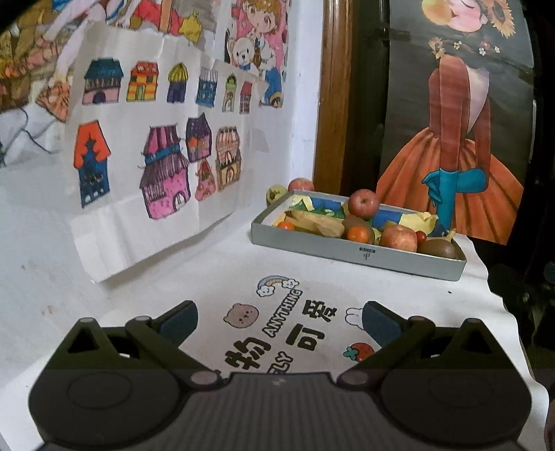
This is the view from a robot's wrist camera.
Depth of pixel (266, 116) from the viewer? Round it. Answer: About 50 centimeters.
Please identify which of pixel (350, 229) and pixel (425, 103) is nearest the camera. Answer: Pixel (350, 229) is closer.
From the camera, how far is pixel (303, 322)? Round it. Answer: 26 centimeters.
Say whether pixel (204, 331) is located less than 10 centimeters from the camera that shot this. Answer: No.
Depth order question: does pixel (206, 371) come after pixel (233, 308) going away from the camera? Answer: No.
